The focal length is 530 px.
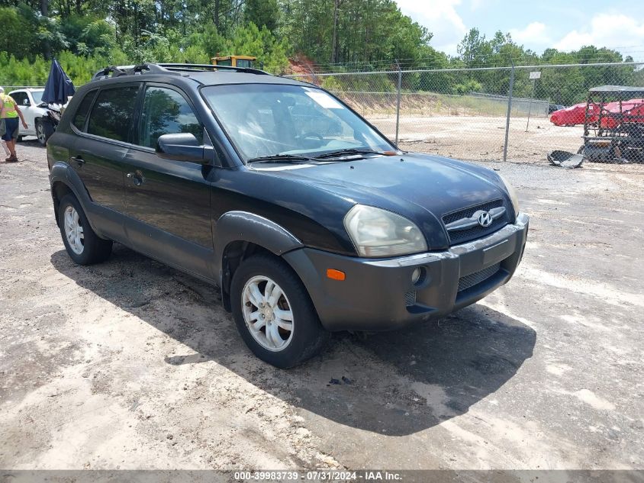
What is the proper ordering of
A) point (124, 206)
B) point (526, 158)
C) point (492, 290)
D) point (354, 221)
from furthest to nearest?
point (526, 158) → point (124, 206) → point (492, 290) → point (354, 221)

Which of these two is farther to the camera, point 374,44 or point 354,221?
point 374,44

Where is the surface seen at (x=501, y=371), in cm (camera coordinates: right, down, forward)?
(113, 82, 337)

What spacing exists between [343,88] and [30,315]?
3487 centimetres

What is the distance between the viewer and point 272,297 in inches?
128

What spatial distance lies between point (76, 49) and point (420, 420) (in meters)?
38.8

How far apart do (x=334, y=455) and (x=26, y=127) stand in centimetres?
1442

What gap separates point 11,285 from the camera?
4869 mm

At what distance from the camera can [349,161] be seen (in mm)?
3682

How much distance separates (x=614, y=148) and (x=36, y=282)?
13.1 m

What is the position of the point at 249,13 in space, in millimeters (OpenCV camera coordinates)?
(-7504, -23746, 55495)

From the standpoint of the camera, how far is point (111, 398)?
3.07m

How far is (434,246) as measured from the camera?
294 cm

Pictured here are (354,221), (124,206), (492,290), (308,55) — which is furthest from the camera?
(308,55)

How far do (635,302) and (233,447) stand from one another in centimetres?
360

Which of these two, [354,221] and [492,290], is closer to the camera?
[354,221]

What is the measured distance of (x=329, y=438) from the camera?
8.89 feet

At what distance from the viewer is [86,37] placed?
3530cm

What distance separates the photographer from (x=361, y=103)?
3560cm

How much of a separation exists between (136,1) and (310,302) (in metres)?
49.1

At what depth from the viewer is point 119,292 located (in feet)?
15.3

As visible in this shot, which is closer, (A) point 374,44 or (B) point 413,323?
(B) point 413,323

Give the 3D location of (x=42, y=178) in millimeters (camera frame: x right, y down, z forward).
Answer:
(-5568, -1246, 10613)
